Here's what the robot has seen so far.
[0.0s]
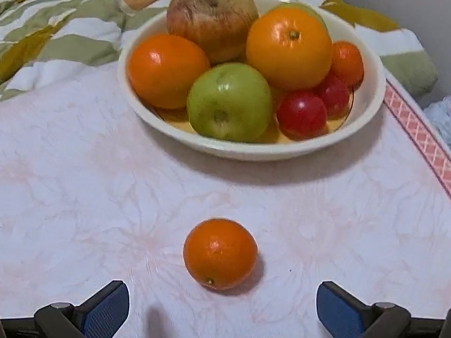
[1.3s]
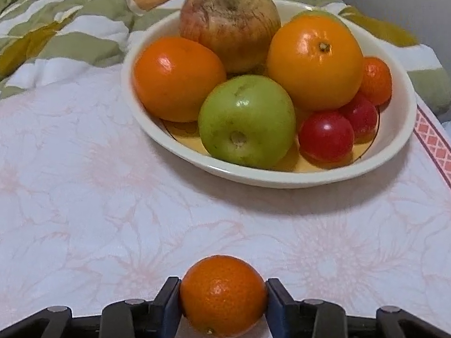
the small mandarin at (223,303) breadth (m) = 0.033
